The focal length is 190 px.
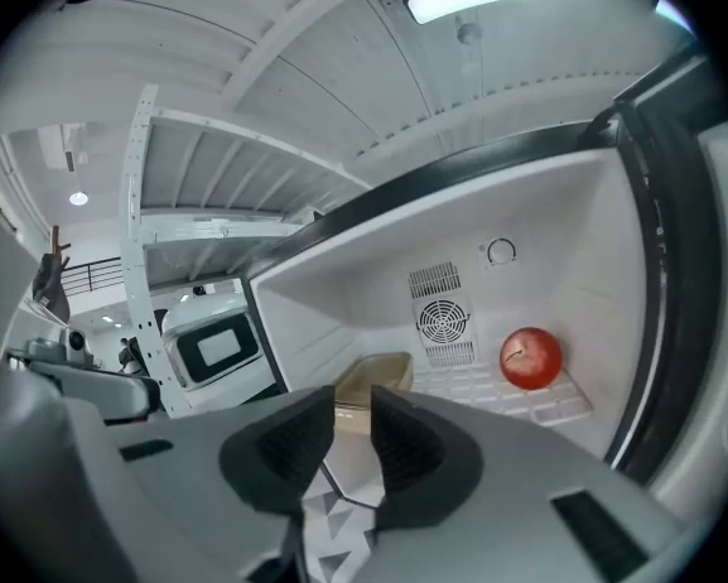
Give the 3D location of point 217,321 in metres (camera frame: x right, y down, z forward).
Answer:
(-0.444, 0.090, 0.484)

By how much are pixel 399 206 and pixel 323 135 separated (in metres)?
2.471

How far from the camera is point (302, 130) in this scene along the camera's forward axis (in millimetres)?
1623

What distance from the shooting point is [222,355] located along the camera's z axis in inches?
18.69

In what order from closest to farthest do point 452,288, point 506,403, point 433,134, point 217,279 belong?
point 506,403 → point 452,288 → point 217,279 → point 433,134

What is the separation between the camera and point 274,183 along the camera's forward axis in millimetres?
940

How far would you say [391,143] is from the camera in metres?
2.194

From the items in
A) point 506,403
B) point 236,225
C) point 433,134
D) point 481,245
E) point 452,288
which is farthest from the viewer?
point 433,134

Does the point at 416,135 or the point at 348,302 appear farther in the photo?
the point at 416,135

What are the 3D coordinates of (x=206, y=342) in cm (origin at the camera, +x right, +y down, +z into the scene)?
(-45.8, 14.9, 44.2)

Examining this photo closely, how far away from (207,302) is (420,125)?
114.05 inches

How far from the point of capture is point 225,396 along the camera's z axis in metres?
0.352

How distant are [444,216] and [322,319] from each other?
243mm

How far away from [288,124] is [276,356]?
7.357 ft

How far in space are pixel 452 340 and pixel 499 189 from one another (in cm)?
27.2

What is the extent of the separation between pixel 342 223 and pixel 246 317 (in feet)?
1.886

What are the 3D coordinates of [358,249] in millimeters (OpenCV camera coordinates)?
(-5, -45, 197)

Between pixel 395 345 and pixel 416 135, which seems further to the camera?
pixel 416 135

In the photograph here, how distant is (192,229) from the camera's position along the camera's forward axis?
0.355 m

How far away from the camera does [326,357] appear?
303 millimetres

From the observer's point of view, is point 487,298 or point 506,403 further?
point 487,298

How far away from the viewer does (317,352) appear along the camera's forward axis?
0.289m

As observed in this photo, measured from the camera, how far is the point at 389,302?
0.367 meters
